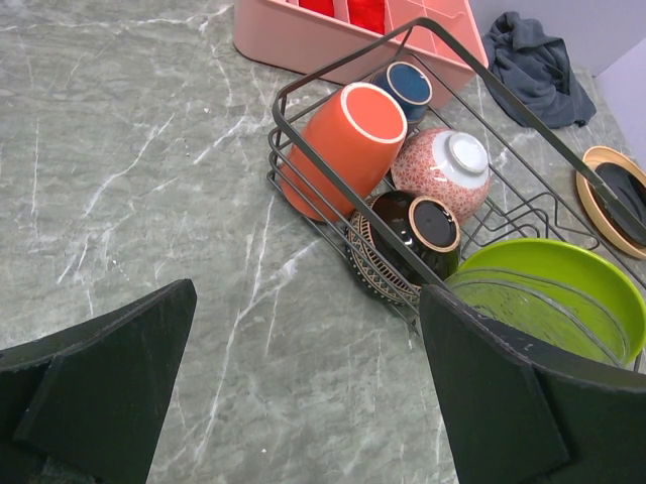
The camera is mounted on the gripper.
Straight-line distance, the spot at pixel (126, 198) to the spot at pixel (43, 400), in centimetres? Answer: A straight line from the spot at pixel (126, 198) to the spot at pixel (43, 400) would be 29.1 centimetres long.
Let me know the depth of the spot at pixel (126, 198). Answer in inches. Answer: The depth of the spot at pixel (126, 198) is 12.9 inches.
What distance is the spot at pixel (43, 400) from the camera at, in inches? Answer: The spot at pixel (43, 400) has a depth from the camera of 2.7 inches.
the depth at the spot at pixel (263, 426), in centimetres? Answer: The distance from the camera to the spot at pixel (263, 426) is 29.9 centimetres.
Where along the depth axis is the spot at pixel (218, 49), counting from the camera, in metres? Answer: The spot at pixel (218, 49) has a depth from the camera of 0.434 metres.
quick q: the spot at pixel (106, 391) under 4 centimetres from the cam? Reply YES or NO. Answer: NO
